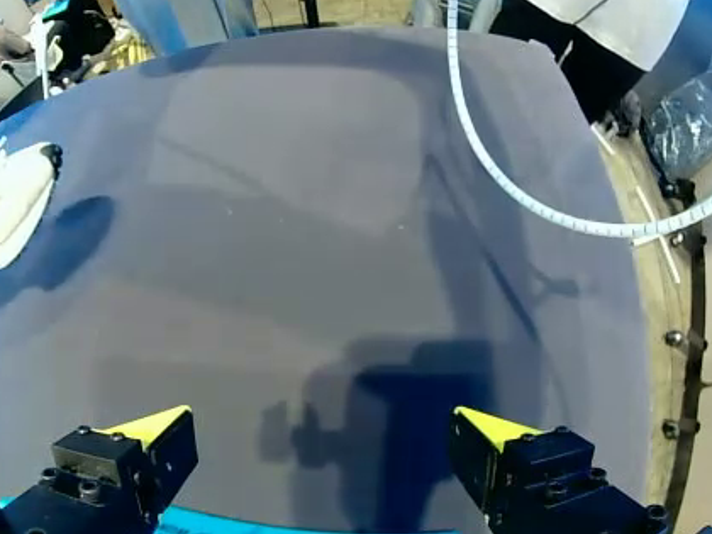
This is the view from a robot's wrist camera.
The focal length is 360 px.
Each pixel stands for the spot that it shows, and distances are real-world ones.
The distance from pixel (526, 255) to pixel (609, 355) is 14 cm.
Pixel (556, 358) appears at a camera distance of 30 cm.
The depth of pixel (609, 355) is 30 cm.
